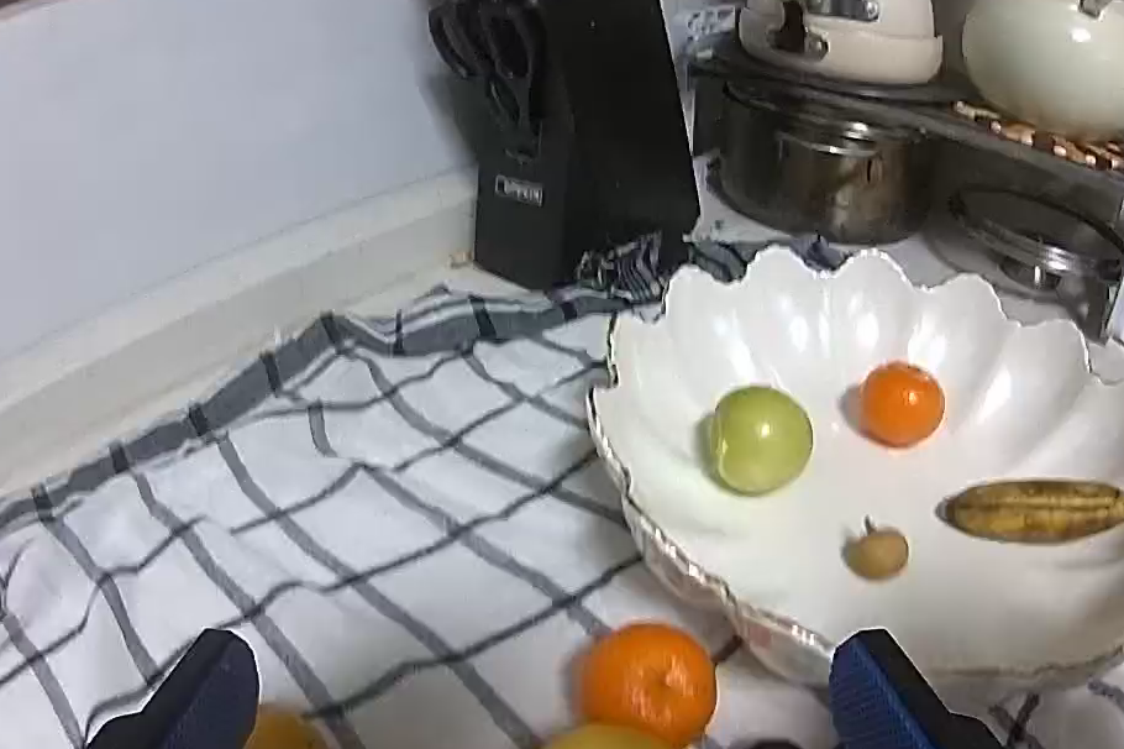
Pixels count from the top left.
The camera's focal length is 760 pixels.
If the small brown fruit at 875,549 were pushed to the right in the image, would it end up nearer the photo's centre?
No
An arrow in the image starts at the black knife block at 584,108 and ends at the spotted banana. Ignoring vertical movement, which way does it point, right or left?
Right
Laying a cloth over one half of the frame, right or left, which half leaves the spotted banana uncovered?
Left
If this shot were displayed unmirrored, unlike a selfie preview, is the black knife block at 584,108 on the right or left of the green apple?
Left
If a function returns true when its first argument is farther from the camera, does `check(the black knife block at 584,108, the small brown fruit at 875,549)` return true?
Yes
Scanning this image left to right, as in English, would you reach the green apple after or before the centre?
After
